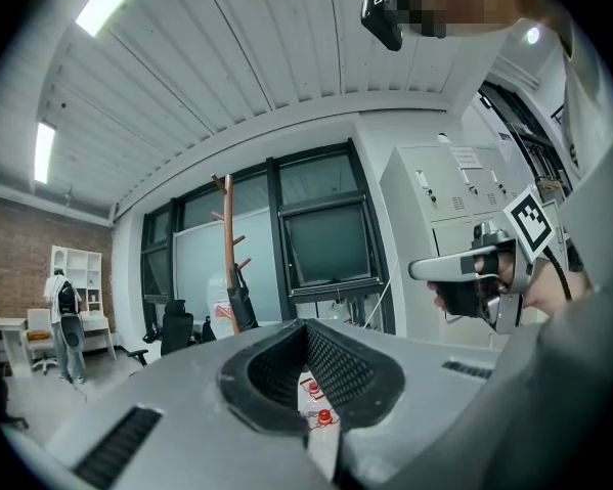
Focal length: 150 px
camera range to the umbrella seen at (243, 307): 18.8 in
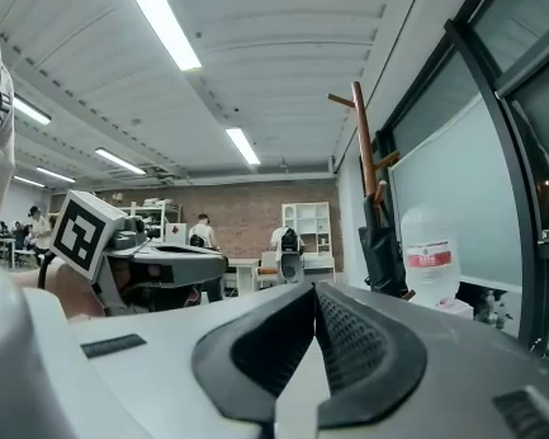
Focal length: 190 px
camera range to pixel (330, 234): 162.0 in
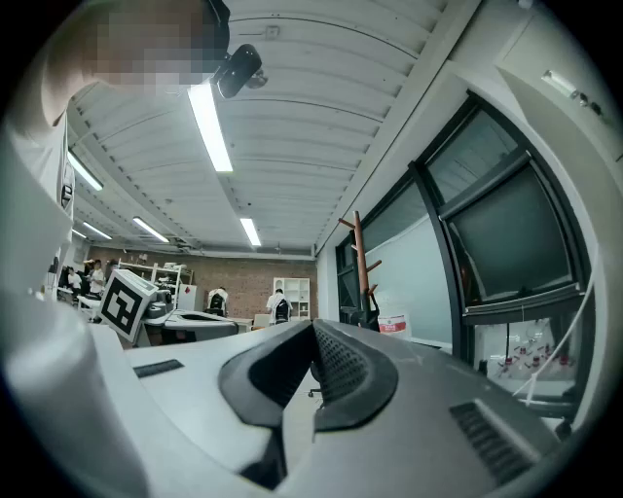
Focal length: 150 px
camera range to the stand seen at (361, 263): 25.1 in
